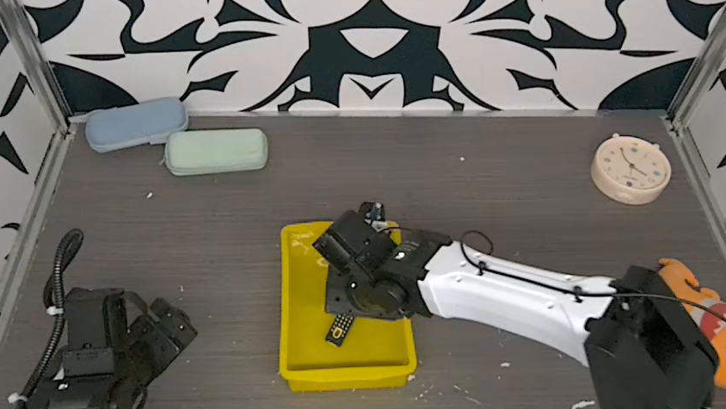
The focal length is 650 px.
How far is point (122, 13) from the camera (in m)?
1.11
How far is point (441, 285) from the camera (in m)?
0.62
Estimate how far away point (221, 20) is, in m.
1.13
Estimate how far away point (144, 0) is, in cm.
109.3
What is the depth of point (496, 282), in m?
0.59
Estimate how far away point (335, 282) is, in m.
0.82
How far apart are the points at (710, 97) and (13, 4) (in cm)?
122.6
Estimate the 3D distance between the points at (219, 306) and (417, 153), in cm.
43.9
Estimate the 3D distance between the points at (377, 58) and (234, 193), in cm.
35.2
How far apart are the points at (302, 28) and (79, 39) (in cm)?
39.5
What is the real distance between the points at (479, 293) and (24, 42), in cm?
91.1
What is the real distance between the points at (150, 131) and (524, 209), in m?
0.67
